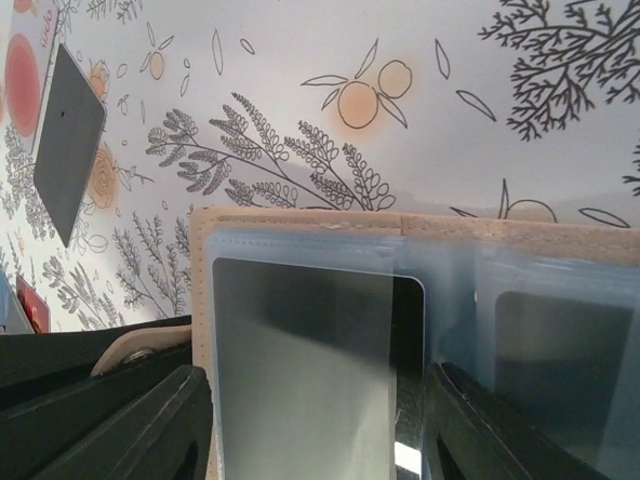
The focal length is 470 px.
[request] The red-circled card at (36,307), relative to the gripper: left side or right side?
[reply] left
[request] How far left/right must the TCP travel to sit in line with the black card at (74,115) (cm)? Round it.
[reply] 12 left
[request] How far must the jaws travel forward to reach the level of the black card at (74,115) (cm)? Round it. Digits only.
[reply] 14
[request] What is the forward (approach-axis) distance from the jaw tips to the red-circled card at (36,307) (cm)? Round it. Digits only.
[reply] 15
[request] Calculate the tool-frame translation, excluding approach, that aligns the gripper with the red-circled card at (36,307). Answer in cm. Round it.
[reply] 17 left, 9 down
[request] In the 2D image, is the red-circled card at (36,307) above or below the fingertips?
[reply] above
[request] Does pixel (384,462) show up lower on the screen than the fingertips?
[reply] yes
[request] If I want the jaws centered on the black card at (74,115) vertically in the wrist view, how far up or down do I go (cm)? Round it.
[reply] 3 up
